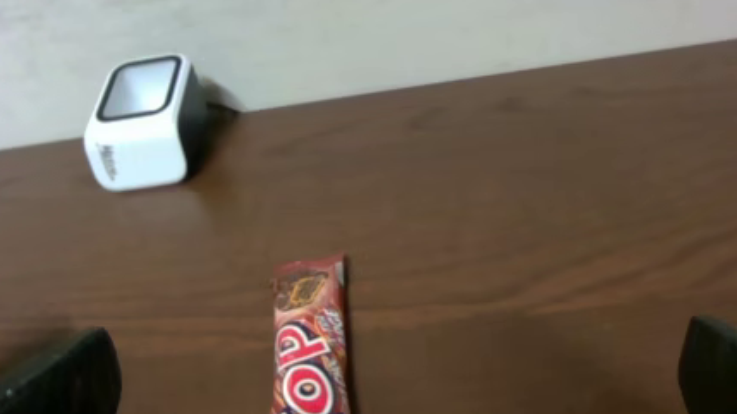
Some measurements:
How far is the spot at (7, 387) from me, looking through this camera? 3.1 in.
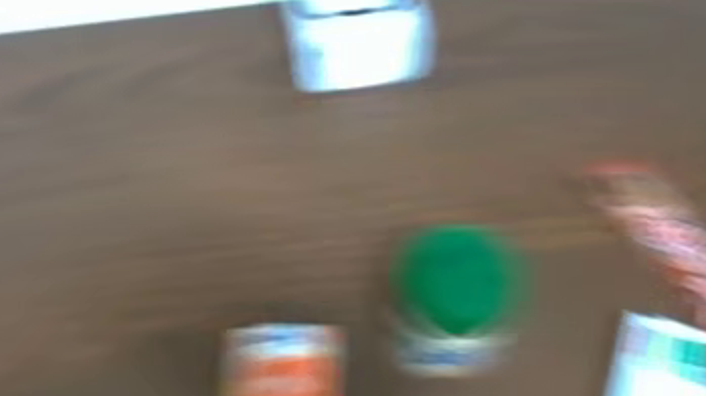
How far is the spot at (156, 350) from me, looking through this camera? 16.9 in.
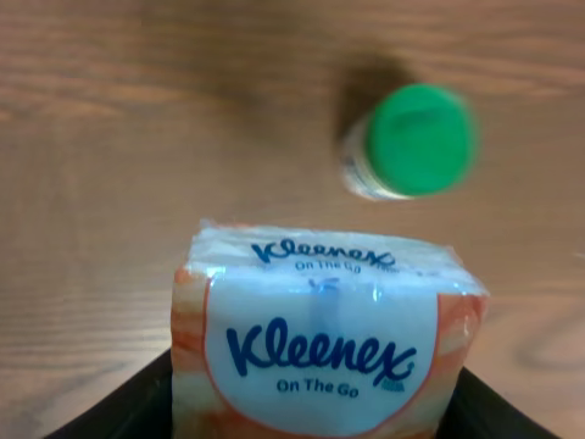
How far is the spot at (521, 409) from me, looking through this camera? 13.0 in.
